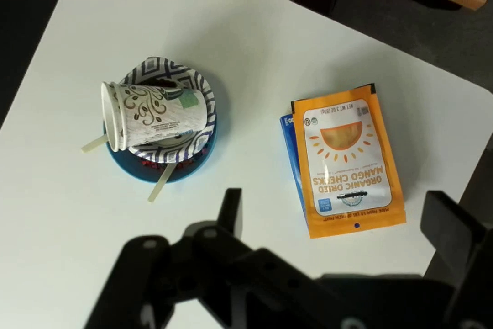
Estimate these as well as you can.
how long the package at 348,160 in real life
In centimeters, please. Around 21.0 centimeters long.
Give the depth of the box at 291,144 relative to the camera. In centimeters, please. That's 52.4 centimeters.
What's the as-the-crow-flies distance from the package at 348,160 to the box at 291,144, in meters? Approximately 0.091 meters.
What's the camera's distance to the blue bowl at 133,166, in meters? 0.504 meters from the camera.
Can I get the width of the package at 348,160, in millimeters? Roughly 137 millimeters.
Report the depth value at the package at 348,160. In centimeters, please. 48.9 centimeters from the camera.
